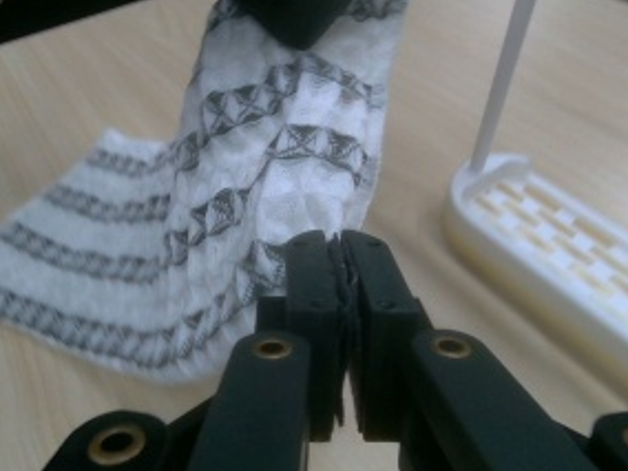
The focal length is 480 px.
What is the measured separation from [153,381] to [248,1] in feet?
0.524

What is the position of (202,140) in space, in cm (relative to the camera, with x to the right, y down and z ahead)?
(-3.8, -3.2, 16.1)

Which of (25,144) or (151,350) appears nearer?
(151,350)

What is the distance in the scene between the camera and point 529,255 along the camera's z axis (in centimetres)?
22.8

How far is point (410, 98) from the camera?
0.351 metres

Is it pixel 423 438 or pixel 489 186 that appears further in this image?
pixel 489 186

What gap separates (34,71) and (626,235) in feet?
1.396

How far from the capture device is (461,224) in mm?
248

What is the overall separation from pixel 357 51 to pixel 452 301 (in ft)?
0.443

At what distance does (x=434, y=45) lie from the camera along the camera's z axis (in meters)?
0.398

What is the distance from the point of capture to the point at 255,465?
4.8cm

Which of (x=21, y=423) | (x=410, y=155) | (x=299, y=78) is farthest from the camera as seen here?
(x=410, y=155)

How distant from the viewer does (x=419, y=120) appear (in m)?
0.333

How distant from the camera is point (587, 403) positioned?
207mm

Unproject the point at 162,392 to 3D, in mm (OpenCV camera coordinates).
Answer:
(-67, 69, 207)

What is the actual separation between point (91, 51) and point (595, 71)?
403 millimetres

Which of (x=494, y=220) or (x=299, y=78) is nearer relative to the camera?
(x=299, y=78)

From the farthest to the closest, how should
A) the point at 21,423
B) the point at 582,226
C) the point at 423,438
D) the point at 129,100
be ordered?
the point at 129,100
the point at 582,226
the point at 21,423
the point at 423,438

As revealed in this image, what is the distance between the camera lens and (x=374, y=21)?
0.154m

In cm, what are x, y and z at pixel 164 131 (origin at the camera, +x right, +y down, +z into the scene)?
(-10.3, -7.2, 32.6)

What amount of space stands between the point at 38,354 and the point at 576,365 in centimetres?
24.5

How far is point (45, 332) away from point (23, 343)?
0.037ft

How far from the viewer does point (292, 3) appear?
0.144m
